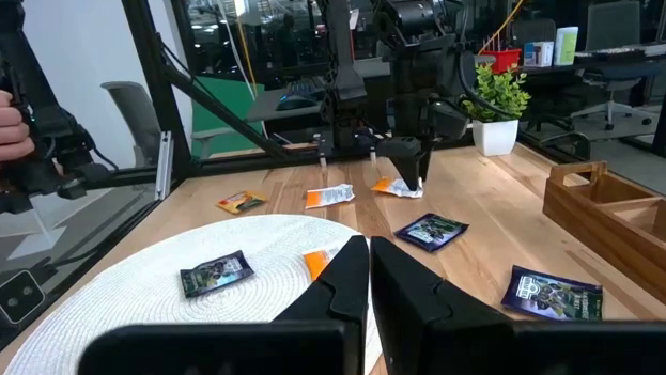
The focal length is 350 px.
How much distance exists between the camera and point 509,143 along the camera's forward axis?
0.651 metres

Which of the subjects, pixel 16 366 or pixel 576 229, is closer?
pixel 16 366

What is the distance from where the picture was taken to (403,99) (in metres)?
0.492

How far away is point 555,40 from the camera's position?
7.545 ft

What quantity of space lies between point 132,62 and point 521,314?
3280 millimetres

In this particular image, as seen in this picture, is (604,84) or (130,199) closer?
(130,199)

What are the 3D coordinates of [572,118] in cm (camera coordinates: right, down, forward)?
(249.6, -72.4, 353.3)

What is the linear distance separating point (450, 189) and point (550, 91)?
359.2cm

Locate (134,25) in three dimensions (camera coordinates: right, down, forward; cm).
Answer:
(-36.3, -29.7, 63.7)

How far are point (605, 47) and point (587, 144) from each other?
385.7cm

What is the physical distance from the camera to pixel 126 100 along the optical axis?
1892mm

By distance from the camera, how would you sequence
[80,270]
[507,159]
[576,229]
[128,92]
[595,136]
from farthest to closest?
[595,136]
[128,92]
[507,159]
[80,270]
[576,229]

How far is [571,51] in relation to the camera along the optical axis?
223.6cm

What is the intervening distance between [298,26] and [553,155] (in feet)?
10.406

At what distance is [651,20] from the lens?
3.363m

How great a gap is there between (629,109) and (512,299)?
4355 mm

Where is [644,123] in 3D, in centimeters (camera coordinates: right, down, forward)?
(314.1, -64.7, 340.1)

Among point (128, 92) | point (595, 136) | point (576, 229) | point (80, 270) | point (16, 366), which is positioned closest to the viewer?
point (16, 366)

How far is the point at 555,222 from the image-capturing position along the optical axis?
42.1 cm

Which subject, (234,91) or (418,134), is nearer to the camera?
(418,134)

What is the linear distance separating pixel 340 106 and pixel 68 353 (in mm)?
545

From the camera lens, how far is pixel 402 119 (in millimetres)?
505

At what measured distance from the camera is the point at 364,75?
1.022 m
